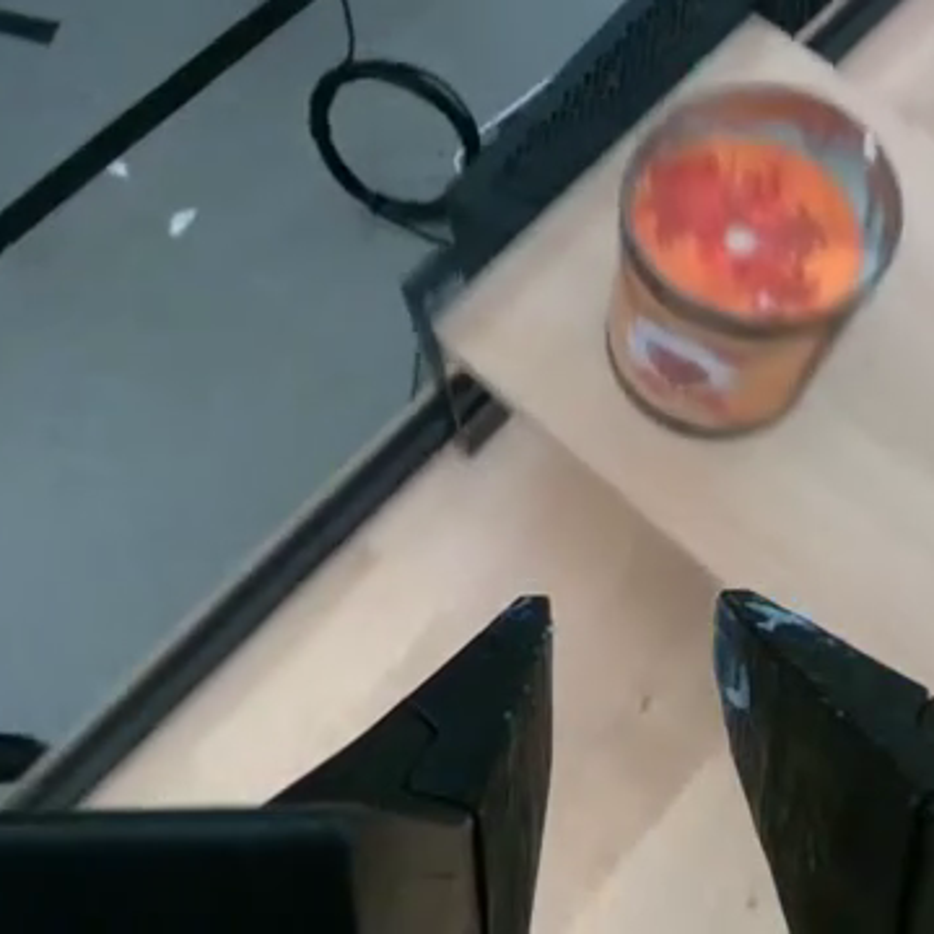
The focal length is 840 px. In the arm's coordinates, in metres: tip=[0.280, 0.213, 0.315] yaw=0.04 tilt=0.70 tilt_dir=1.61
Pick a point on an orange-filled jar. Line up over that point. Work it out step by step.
Orange-filled jar: pixel (758, 211)
Spot straight below the gripper: (574, 738)
Gap right in the picture ~ 0.047 m
Gap up in the picture ~ 0.124 m
Picture right, in the arm's axes = (cos(yaw), sin(yaw)) = (cos(0.04), sin(0.04)) = (0.999, 0.040)
Picture up, in the arm's axes = (-sin(yaw), cos(yaw)) = (-0.040, 0.999)
Move = gap right * picture right + gap up * picture up = 0.047 * (0.999, 0.040) + 0.124 * (-0.040, 0.999) = (0.042, 0.126) m
New position = tip + move = (0.280, 0.213) + (0.042, 0.126) = (0.322, 0.339) m
Distance to move = sqrt(0.042**2 + 0.126**2) = 0.133 m
Lined up before moving (within 0.02 m)? 0.133 >= 0.02, so no
